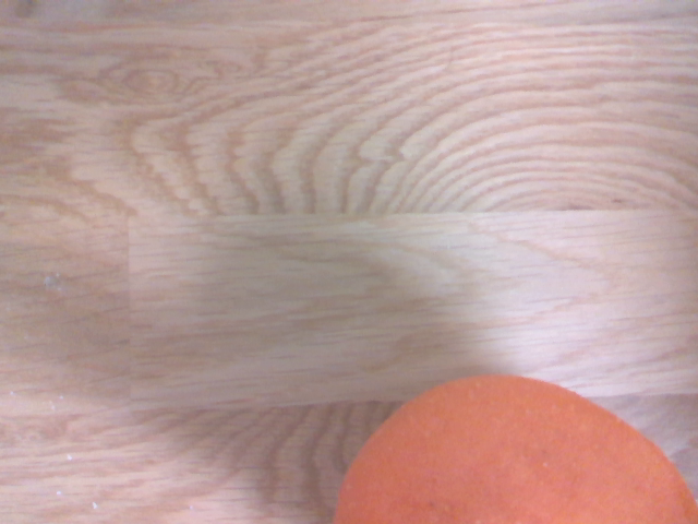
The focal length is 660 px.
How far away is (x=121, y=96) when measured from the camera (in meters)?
0.173

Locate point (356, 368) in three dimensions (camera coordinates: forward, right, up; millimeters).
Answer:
(178, 2, -30)

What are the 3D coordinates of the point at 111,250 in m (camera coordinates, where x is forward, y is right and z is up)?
(0.174, -0.062, 0.001)

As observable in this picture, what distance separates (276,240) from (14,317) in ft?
0.230

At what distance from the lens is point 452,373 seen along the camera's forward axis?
0.588 feet

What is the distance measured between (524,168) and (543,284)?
32mm

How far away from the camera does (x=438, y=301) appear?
0.587 feet

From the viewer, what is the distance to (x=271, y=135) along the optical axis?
175 millimetres

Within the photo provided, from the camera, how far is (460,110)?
0.584 feet

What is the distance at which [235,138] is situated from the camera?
175 mm

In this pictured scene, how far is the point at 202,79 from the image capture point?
174 mm

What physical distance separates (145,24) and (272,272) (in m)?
0.072

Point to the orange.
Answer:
(514,454)

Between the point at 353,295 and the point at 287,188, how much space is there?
1.33 inches

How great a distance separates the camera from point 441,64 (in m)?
0.178
